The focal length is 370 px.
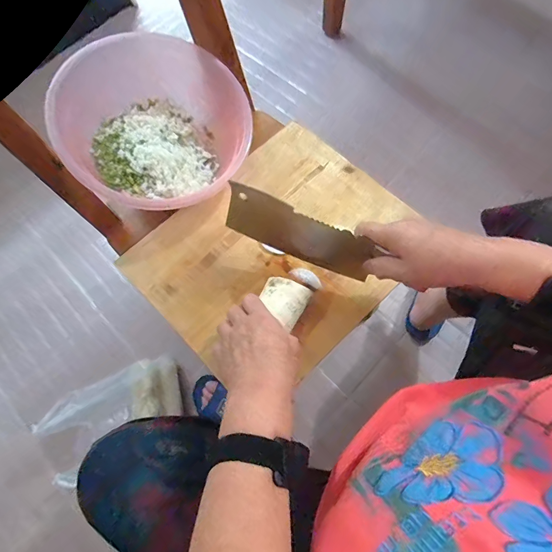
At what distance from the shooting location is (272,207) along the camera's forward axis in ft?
1.340

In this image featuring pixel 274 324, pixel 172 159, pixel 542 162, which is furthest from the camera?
pixel 542 162

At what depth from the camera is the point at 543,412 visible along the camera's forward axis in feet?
0.814

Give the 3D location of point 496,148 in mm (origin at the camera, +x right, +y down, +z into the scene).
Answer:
(702, -407, 1166)

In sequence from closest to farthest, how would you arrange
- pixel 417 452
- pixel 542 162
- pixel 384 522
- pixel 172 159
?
pixel 384 522
pixel 417 452
pixel 172 159
pixel 542 162

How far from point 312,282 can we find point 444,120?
3.260ft

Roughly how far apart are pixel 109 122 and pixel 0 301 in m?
0.761

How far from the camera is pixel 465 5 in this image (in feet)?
5.162

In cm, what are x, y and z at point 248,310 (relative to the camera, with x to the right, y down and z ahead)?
(-3.1, 3.9, 41.8)

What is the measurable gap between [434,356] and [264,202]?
0.676m

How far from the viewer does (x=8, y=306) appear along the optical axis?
1015 millimetres

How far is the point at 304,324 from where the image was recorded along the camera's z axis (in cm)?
47.6

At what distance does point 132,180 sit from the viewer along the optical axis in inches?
20.86

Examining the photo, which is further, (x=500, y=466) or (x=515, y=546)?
(x=500, y=466)

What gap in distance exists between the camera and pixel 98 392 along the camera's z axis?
770mm

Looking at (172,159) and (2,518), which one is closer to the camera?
(172,159)

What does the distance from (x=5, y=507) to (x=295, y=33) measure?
163.5 centimetres

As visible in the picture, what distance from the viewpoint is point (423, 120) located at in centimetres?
120.9

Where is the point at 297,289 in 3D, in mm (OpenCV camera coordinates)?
(26, 16, 442)

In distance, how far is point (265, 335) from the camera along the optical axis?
0.381 m

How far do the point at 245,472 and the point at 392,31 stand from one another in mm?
1970

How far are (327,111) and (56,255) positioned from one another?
0.921m

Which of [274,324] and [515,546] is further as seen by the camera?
[274,324]
